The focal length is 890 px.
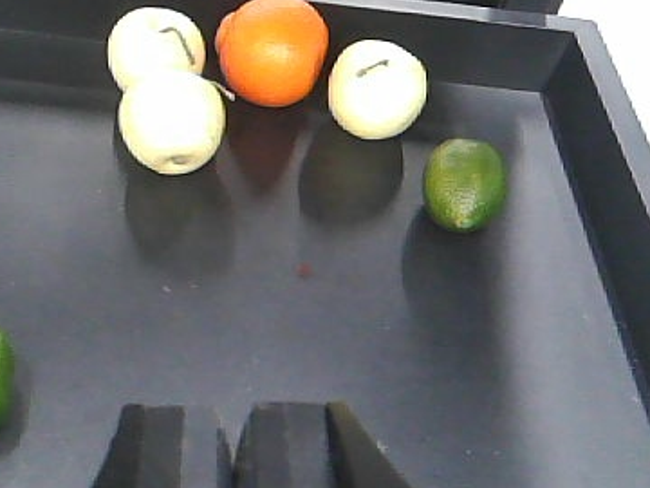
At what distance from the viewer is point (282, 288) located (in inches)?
25.12

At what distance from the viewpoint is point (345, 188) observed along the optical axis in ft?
2.372

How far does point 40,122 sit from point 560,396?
45.2 cm

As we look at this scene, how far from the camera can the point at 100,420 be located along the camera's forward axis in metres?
0.536

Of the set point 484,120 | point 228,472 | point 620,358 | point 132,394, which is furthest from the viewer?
point 484,120

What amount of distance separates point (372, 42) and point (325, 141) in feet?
0.299

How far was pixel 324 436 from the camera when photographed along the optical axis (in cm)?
10.9

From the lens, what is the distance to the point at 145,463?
3.87 inches

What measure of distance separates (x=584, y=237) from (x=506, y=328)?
131mm

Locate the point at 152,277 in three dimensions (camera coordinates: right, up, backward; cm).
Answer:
(-12.3, -2.4, -62.2)

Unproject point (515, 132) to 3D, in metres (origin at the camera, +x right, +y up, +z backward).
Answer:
(0.169, 0.100, -0.816)

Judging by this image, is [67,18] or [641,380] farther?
[67,18]

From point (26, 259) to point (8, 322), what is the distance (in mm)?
58

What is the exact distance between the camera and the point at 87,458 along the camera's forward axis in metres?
0.516

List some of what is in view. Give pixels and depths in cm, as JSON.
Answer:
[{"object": "orange", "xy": [271, 49], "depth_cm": 71.6}]

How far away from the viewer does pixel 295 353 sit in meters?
0.601

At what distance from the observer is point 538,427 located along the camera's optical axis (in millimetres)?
598

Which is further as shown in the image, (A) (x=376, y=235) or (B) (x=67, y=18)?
(B) (x=67, y=18)
